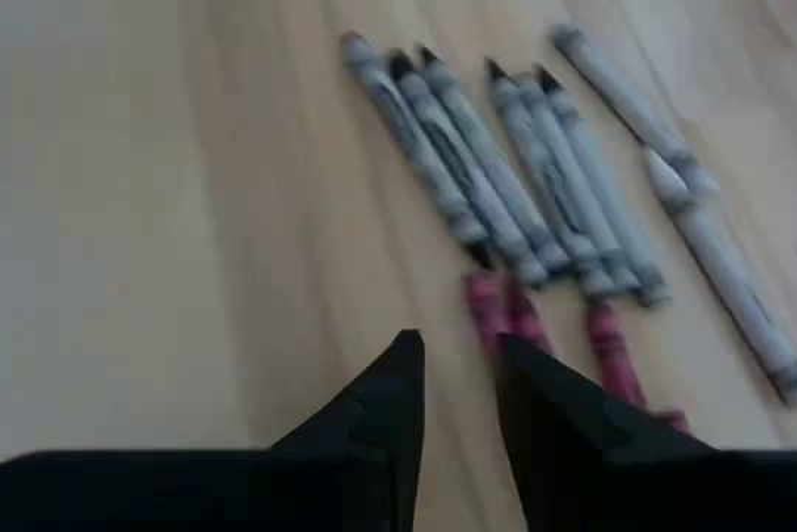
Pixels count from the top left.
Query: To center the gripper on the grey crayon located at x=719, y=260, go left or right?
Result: right
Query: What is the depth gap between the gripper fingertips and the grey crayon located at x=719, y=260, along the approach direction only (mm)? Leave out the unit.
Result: 45
